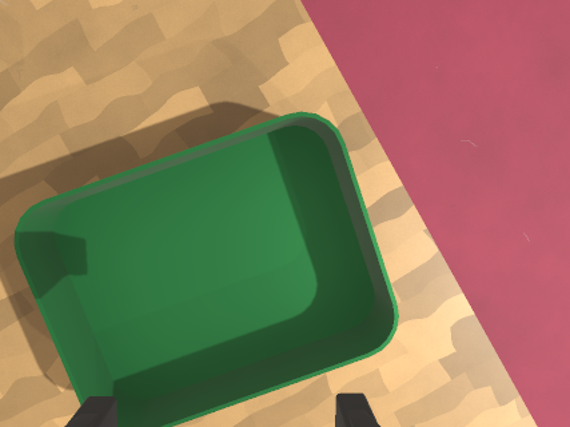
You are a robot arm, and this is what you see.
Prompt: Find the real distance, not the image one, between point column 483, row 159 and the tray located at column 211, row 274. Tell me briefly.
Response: Around 16.2 cm, point to point.

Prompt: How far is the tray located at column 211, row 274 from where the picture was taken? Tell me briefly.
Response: The camera is 22.8 cm from the tray located at column 211, row 274.

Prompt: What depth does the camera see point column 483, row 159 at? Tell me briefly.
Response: 23.8 cm.

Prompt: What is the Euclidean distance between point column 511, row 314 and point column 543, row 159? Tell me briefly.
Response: Estimated: 8.9 cm.

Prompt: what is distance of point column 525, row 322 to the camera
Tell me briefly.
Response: 24.9 cm from the camera.

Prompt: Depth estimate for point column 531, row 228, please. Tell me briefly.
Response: 24.4 cm.

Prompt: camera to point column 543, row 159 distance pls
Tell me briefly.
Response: 24.1 cm.

